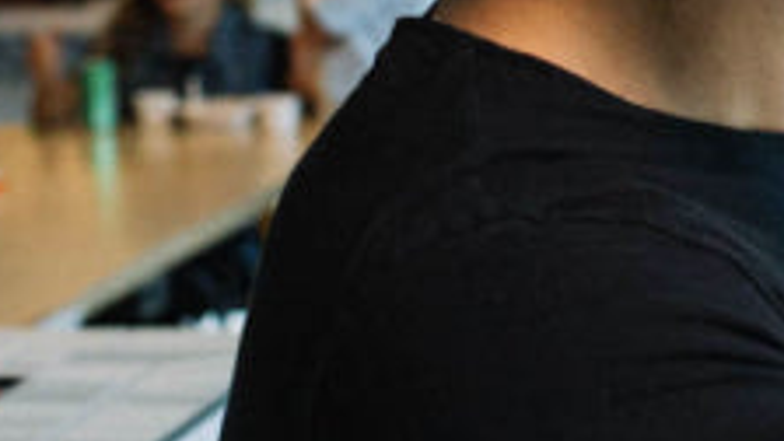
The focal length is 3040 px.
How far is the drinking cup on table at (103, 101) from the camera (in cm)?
656.2
